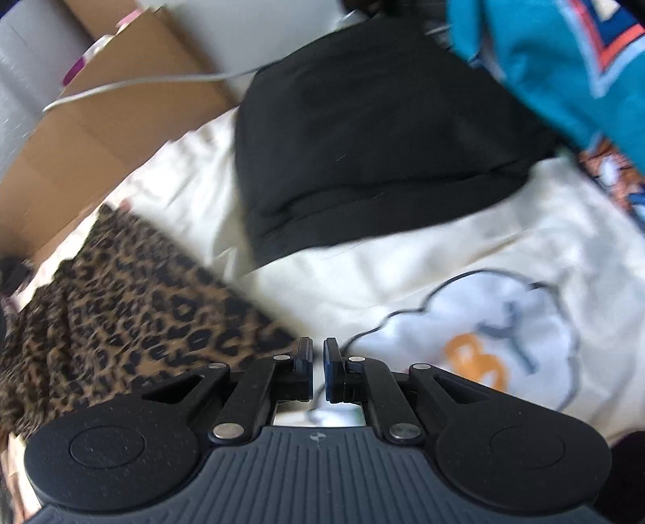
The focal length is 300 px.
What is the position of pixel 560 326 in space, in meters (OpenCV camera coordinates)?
(0.153, 0.033, 0.143)

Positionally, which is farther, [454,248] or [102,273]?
[102,273]

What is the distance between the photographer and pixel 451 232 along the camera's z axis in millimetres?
185

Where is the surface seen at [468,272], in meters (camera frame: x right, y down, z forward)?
(0.094, -0.002, 0.172)

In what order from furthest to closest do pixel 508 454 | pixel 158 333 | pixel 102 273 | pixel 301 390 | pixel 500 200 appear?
pixel 102 273 → pixel 158 333 → pixel 500 200 → pixel 301 390 → pixel 508 454

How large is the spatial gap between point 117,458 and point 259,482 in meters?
0.029

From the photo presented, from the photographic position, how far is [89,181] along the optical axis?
0.445m

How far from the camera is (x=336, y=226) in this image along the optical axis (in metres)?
0.209

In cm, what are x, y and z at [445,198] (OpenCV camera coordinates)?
(8.6, -5.2, 18.7)

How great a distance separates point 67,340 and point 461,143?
0.460m

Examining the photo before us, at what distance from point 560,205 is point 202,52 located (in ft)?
1.463

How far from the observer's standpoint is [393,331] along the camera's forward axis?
171 mm

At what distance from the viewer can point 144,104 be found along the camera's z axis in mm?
344

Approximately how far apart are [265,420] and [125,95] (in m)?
0.483

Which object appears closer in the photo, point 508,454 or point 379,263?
point 508,454

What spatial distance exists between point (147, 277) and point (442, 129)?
27.9cm

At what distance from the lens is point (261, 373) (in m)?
0.085

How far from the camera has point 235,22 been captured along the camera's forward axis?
0.920 ft

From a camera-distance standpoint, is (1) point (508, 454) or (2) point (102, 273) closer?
(1) point (508, 454)

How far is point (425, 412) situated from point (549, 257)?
162 millimetres

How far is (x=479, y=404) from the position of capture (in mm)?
61

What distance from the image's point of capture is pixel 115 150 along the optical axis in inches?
15.90

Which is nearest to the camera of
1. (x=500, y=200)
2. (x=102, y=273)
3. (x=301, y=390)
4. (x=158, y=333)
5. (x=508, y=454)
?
(x=508, y=454)
